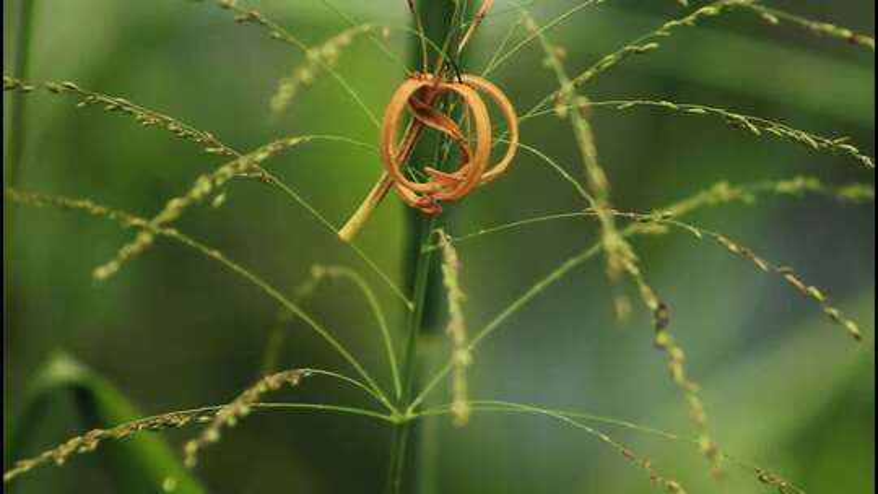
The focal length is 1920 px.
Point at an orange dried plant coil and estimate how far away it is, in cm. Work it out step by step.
Pixel: (438, 121)
Endpoints: (402, 197), (488, 82)
Span in pixels = √((488 − 402)² + (197 − 82)²) = 144 px
True span ≈ 2.4 cm
Distance from the camera = focal length × true span ÷ span in pixels = 1920 × 2.4 ÷ 144 = 32.0 cm
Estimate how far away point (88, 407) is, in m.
0.420
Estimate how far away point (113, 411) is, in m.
0.414
